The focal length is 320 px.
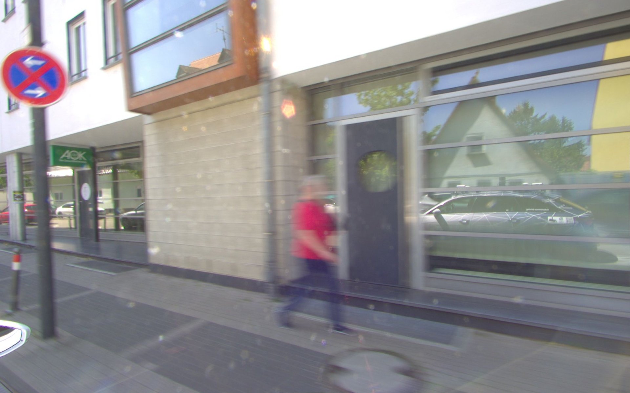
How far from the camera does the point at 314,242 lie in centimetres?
317

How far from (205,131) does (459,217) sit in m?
4.08

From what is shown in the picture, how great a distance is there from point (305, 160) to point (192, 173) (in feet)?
6.76

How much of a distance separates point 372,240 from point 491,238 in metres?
1.44

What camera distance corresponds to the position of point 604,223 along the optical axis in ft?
11.1

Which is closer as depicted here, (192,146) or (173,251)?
(192,146)

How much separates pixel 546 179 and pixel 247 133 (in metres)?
3.90

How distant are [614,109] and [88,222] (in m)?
13.2

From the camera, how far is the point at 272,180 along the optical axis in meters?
4.51

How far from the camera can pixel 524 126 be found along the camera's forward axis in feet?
12.2

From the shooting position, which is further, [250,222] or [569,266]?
[250,222]

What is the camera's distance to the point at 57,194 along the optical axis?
37.7 meters

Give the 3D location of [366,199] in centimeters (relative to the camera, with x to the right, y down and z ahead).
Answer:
(72, -3, 449)

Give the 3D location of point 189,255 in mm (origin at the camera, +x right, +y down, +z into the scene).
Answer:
(-2240, 903, 5709)

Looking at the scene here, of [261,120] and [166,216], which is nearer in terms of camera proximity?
[261,120]

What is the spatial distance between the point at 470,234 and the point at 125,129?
25.8 ft

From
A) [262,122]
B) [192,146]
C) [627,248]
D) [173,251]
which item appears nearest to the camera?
[627,248]

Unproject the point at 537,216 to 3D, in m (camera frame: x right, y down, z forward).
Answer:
(2.55, 0.16, 3.71)

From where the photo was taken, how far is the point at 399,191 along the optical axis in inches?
168

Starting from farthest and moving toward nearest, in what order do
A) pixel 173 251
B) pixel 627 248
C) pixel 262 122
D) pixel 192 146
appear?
pixel 173 251 > pixel 192 146 > pixel 262 122 > pixel 627 248

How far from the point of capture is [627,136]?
129 inches

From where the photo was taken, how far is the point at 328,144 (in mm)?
5106

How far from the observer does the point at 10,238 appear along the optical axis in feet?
36.5
